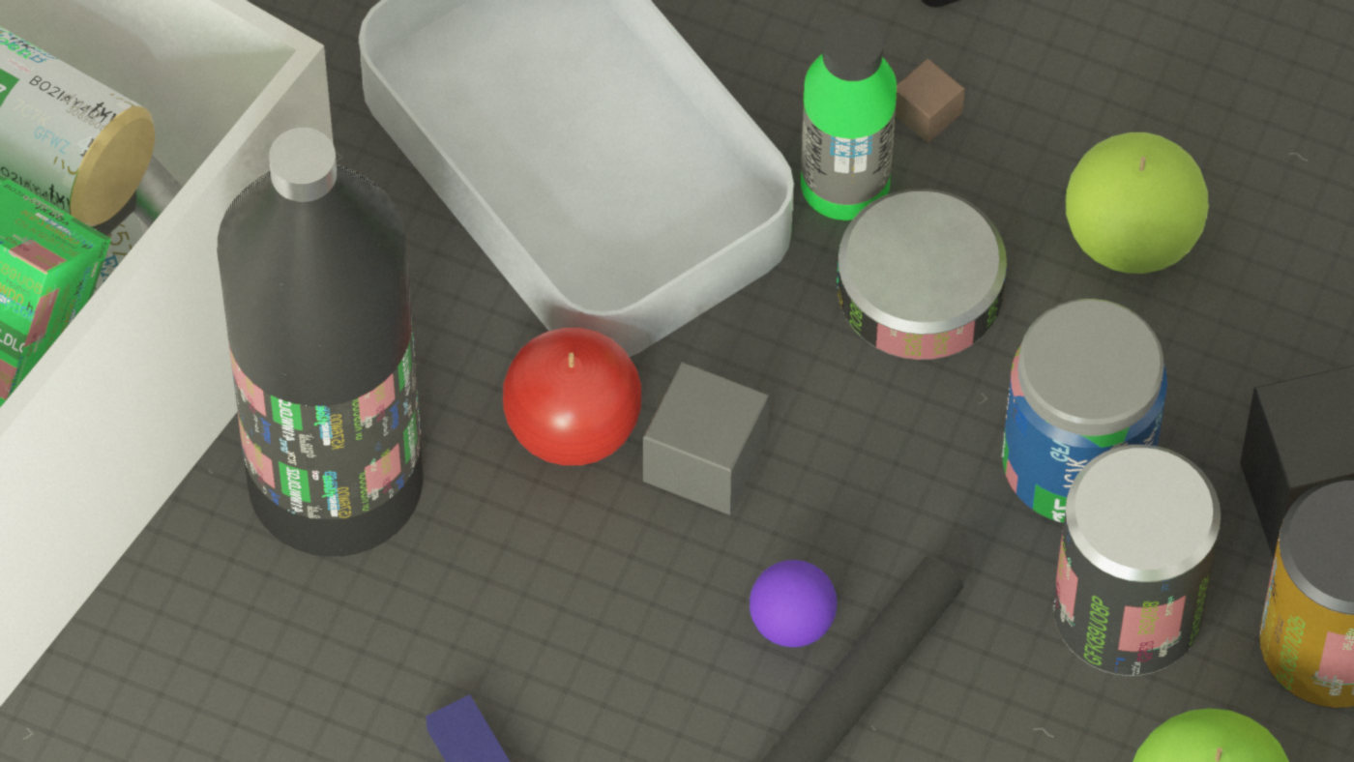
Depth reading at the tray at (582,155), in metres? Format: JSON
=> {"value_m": 3.0}
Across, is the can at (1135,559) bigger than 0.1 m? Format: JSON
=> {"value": false}
